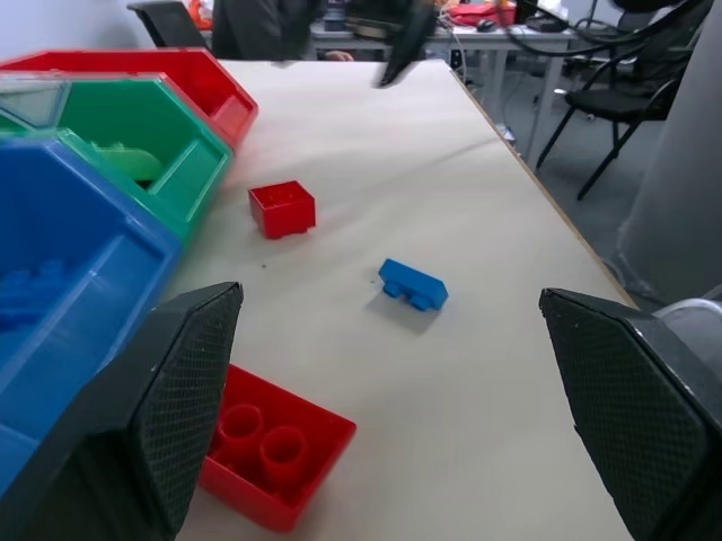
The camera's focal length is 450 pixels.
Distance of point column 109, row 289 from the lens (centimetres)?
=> Roughly 15.6 cm from the viewpoint.
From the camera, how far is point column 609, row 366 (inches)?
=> It's roughly 3.0 in from the lens.
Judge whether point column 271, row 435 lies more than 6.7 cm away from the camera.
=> Yes.
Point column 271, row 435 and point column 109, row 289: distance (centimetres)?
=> 8.2 cm
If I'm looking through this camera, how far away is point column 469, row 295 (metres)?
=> Estimated at 0.216 m.
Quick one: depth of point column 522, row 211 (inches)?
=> Point column 522, row 211 sits about 11.5 in away.
